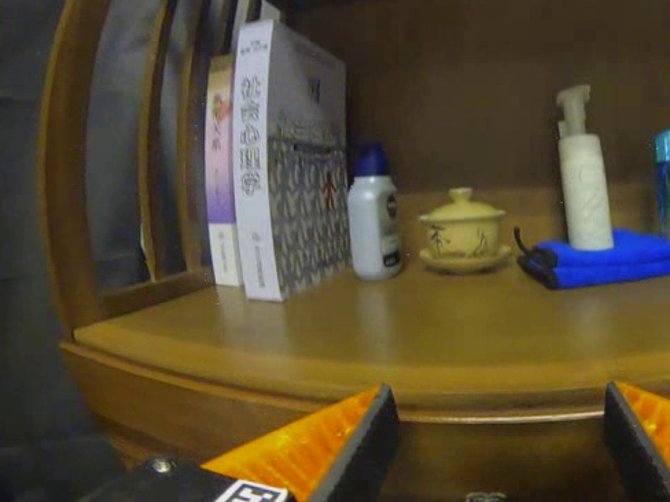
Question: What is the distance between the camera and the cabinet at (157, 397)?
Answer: 218 mm.

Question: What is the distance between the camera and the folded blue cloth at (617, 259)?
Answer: 289 mm.

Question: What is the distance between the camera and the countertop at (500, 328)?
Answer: 242 mm.

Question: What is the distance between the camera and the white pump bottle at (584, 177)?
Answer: 361 mm.

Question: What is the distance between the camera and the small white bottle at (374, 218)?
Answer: 382 mm.

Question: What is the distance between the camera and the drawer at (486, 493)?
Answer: 155 mm.

